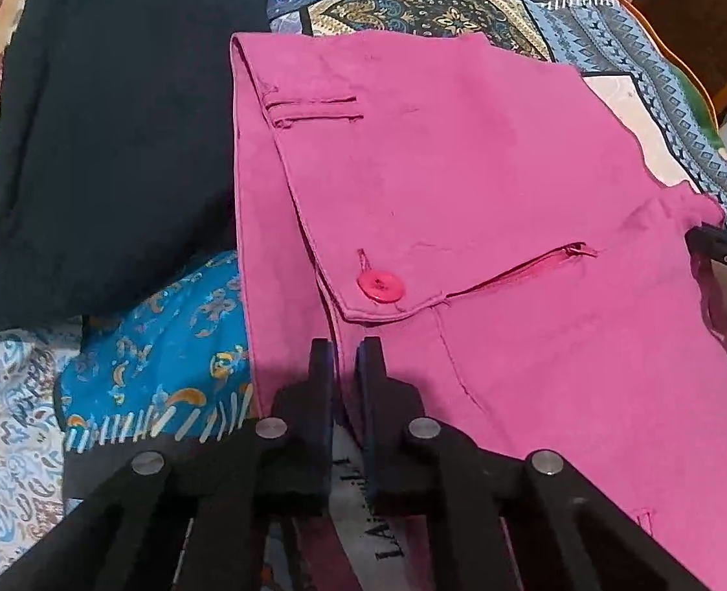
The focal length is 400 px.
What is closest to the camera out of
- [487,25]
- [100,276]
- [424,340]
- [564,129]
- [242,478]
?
[242,478]

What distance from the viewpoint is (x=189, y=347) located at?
15.0cm

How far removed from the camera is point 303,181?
0.14m

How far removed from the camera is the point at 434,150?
0.18m

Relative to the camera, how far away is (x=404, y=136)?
183 millimetres

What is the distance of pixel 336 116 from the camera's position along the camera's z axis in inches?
6.78

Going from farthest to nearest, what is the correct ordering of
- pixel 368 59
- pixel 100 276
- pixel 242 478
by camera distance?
pixel 368 59
pixel 100 276
pixel 242 478

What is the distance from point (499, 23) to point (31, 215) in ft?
1.27

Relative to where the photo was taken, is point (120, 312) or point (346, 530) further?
point (120, 312)

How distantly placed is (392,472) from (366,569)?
0.03 metres

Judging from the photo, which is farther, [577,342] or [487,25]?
[487,25]

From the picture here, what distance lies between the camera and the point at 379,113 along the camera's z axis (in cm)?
18.4

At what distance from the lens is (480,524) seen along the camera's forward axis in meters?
0.06

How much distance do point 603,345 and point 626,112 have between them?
0.906ft

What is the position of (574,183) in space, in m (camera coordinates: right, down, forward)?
(0.131, -0.065, 0.213)

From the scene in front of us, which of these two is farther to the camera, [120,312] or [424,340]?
[120,312]

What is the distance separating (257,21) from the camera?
7.97 inches

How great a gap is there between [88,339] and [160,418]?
0.14 m

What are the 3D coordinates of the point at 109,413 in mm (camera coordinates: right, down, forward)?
(-118, 59, 155)

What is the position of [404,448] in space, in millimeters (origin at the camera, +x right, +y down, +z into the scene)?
(9, 32, 78)

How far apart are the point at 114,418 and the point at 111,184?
0.390ft

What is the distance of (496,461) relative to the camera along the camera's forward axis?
71mm

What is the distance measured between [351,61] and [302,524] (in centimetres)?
21.1
